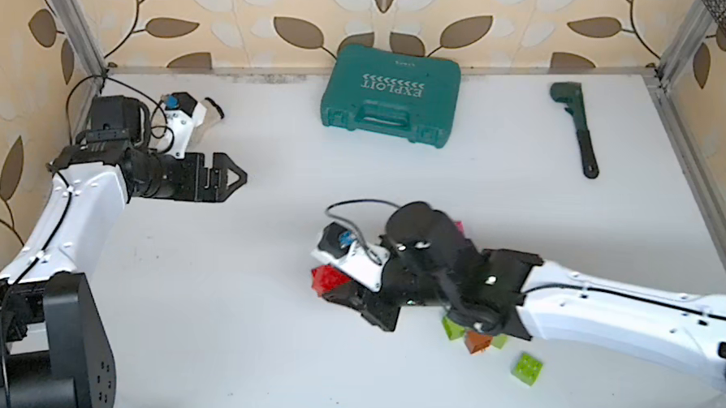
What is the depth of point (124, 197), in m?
0.630
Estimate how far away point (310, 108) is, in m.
1.149
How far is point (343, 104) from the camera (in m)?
1.107
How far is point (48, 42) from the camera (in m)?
1.098
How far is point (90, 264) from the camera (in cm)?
53.1
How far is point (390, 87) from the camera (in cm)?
113.2
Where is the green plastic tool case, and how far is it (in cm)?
(397, 92), 112.9 cm
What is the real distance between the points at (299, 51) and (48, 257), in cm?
79.3
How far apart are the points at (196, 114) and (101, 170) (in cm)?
22.7
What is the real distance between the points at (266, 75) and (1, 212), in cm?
53.3
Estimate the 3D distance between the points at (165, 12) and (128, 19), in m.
0.081
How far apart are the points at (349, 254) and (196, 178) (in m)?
0.240
